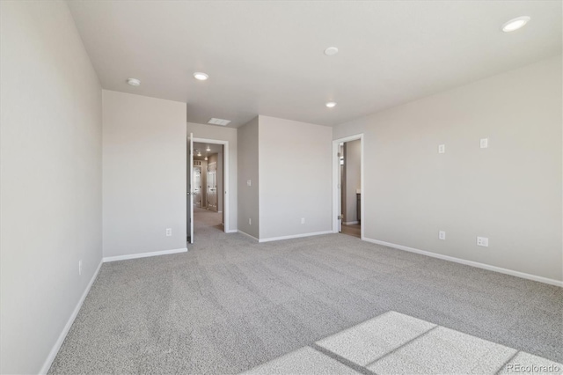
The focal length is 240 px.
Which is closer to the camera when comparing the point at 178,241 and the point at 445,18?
the point at 445,18

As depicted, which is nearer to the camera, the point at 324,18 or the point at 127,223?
the point at 324,18

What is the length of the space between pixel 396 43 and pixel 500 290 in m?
2.73

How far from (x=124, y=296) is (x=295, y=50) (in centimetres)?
301

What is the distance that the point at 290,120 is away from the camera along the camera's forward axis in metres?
5.09

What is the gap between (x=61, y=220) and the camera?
1.73 meters

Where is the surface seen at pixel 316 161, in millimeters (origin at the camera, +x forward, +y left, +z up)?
(5422, -778, 581)

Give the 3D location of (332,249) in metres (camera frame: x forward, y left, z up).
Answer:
(4.16, -0.87, -1.07)

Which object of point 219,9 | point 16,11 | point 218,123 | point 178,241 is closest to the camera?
point 16,11

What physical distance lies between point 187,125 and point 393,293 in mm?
4863

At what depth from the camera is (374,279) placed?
9.32ft

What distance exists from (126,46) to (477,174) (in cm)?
437

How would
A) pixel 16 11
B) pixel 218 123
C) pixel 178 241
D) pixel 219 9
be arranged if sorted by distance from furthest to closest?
pixel 218 123 > pixel 178 241 > pixel 219 9 > pixel 16 11

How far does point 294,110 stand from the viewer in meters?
4.45

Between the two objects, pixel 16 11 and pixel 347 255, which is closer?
pixel 16 11

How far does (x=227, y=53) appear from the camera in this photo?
253 cm

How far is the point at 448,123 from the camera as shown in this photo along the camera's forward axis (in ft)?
11.5

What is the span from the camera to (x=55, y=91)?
1.64 metres

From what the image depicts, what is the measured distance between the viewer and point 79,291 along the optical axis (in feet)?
7.14

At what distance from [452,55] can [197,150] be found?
8.07 m

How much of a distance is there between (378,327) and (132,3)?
10.2 ft

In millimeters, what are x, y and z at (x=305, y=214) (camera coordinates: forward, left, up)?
(5285, -528, -586)

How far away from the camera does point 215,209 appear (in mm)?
10000
